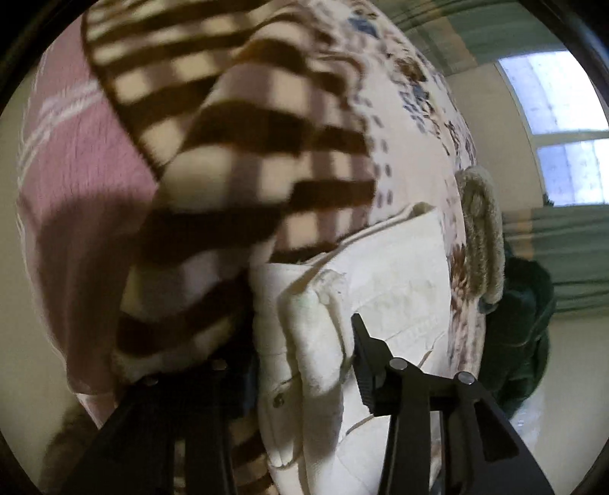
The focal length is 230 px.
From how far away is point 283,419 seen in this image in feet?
0.272

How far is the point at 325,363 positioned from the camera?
0.082 metres

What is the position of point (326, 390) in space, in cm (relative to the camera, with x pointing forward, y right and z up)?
(8.1, 0.8, -5.2)

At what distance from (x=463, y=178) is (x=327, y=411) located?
0.457 metres

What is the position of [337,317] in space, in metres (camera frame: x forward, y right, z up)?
(0.087, 0.012, -0.023)

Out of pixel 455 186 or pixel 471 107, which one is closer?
pixel 455 186

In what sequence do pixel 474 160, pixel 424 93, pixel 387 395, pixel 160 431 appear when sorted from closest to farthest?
pixel 160 431 → pixel 387 395 → pixel 424 93 → pixel 474 160

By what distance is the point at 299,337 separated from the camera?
79 millimetres

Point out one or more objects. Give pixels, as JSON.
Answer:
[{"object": "dark green garment", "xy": [522, 335]}, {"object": "white cotton pants", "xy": [400, 274]}, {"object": "pale window", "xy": [563, 129]}, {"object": "brown-and-cream checked blanket", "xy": [235, 152]}, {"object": "pink striped cloth", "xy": [75, 182]}]

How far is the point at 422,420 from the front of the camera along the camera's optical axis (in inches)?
1.80

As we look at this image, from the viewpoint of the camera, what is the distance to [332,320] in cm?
8.7

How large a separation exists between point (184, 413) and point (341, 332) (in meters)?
0.064

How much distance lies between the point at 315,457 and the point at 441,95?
87.5 cm

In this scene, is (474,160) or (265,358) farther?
(474,160)

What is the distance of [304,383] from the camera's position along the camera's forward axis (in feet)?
0.265

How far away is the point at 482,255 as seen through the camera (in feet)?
1.255

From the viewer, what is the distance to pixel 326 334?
84 mm

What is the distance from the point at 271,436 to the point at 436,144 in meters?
0.379
